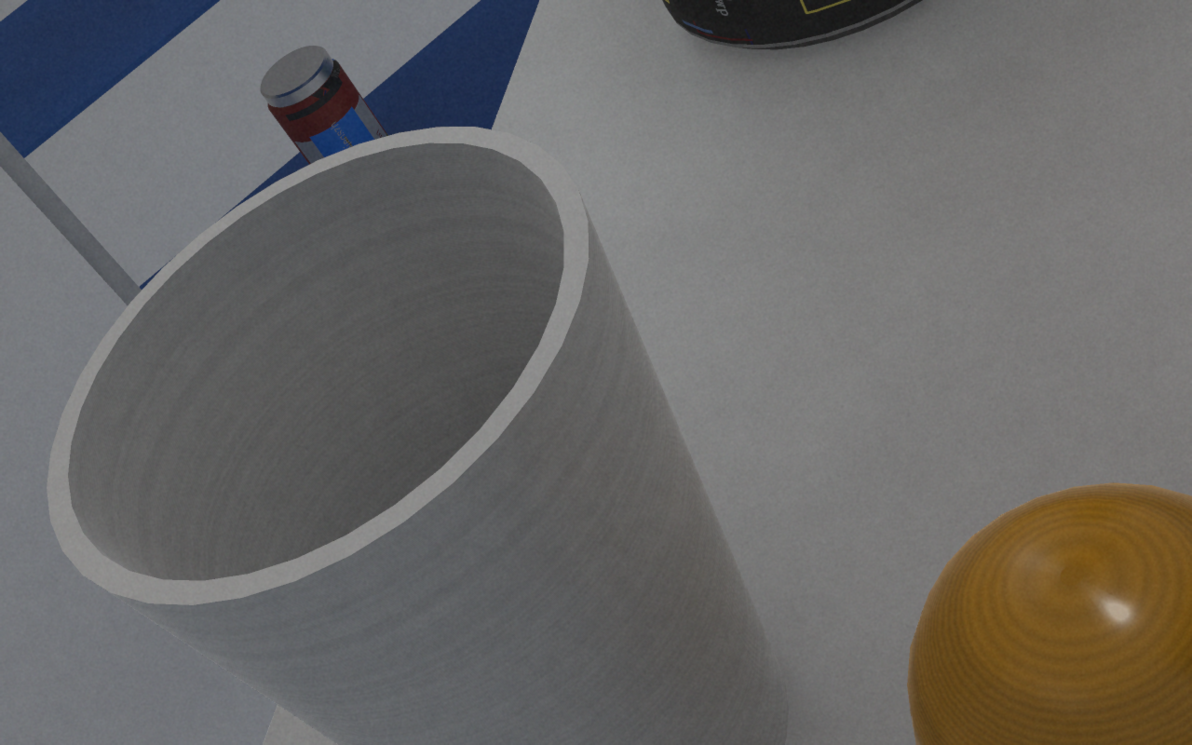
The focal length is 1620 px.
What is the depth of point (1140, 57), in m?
0.30
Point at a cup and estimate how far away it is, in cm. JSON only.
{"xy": [363, 400], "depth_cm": 23.3}
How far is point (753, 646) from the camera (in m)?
0.23
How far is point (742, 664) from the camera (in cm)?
22.1
